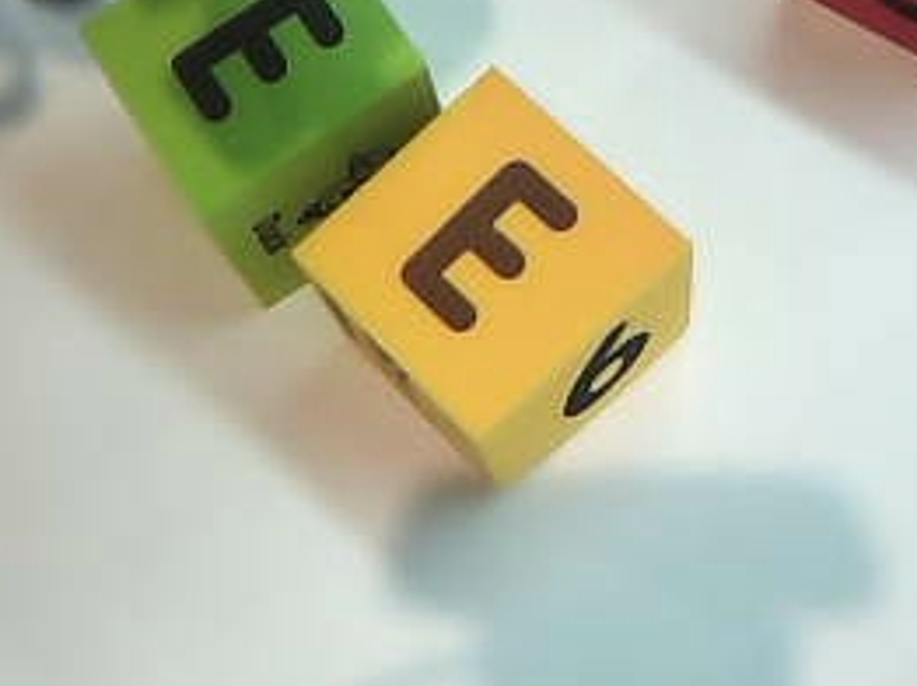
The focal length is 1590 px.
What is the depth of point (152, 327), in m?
0.344
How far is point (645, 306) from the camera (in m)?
0.277
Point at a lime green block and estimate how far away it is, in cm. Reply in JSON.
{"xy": [257, 57], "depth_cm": 29.6}
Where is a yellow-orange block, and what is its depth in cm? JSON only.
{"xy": [516, 285], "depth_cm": 27.5}
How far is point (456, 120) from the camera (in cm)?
28.5
